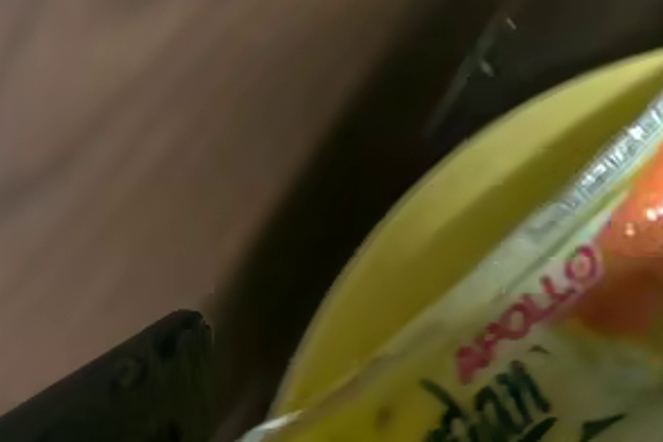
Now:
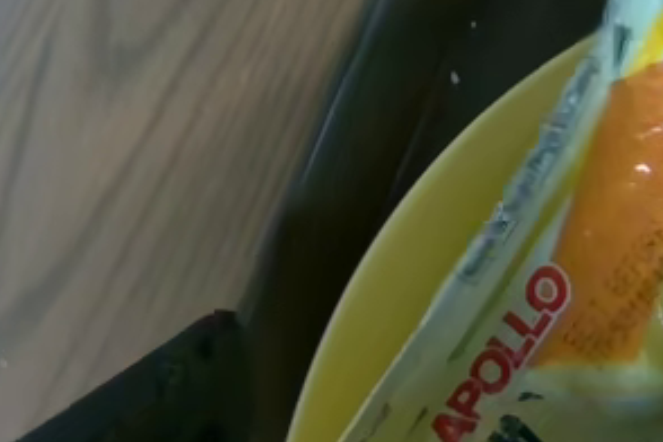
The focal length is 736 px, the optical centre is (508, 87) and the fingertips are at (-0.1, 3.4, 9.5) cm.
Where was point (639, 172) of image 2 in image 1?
out of view
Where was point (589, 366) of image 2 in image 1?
[598, 337]
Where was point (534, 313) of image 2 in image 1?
[565, 282]
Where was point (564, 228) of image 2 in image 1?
[612, 218]
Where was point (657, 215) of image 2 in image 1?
out of view
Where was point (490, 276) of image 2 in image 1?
[548, 239]
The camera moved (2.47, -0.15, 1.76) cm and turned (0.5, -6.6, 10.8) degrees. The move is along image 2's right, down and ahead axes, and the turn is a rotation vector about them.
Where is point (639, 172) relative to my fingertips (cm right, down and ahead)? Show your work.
In image 1: out of view, so can't triangulate
Depth: about 10.2 cm
Right of the camera = (x - centre x) * depth / focal length = (639 - 508) * 10.2 / 736 = 1.8 cm
Down from the camera = (y - centre y) * depth / focal length = (172 - 87) * 10.2 / 736 = 1.2 cm
From the fingertips = (right, down, depth) - fingertips = (1.8, 1.2, 10.2) - (-0.1, 3.4, 9.5) = (1.9, -2.2, 0.7) cm
Would the fingertips close on that exact spot? no
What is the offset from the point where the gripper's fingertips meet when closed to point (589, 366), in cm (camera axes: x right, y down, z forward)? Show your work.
In image 1: (598, 337)
Lens distortion: small
Corrected for the turn = (598, 337) rotated by (-0.5, 6.6, -10.8) degrees = (733, 320)
Shift in x = 733 - 589 = 144 px
Pixels from centre = 733 - 508 = 225 px
Depth = (focal length * move right - pixels from centre * move ahead) / shift = (736 * 2.47 - 225 * 1.76) / 144 = (1817.92 - 396) / 144 = 1421.92 / 144 = 9.9 cm
Right of the camera = (x - centre x) * depth / focal length = (589 - 508) * 9.9 / 736 = 1.1 cm
Down from the camera = (y - centre y) * depth / focal length = (366 - 87) * 9.9 / 736 = 3.8 cm
From the fingertips = (right, down, depth) - fingertips = (1.1, 3.8, 9.9) - (-0.1, 3.4, 9.5) = (1.2, 0.4, 0.4) cm
Would the fingertips close on that exact spot? yes
